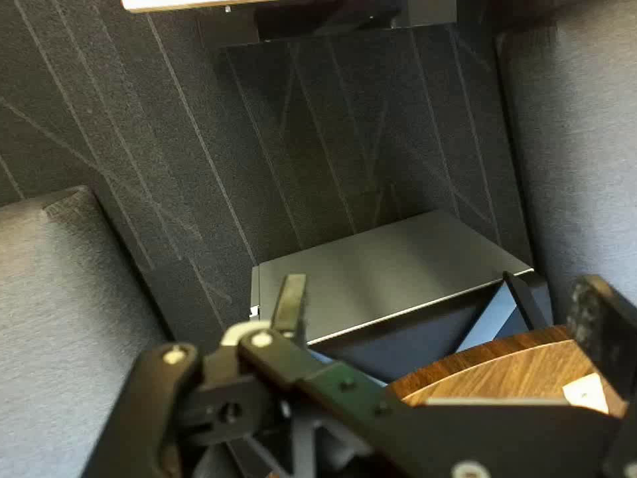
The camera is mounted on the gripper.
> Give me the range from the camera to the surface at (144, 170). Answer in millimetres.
1343 millimetres
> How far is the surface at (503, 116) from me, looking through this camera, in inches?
56.0 inches
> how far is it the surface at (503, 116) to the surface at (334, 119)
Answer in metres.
0.511 metres
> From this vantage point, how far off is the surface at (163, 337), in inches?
53.1 inches
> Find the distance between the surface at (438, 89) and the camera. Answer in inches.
54.1 inches
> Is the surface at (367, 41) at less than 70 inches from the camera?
yes
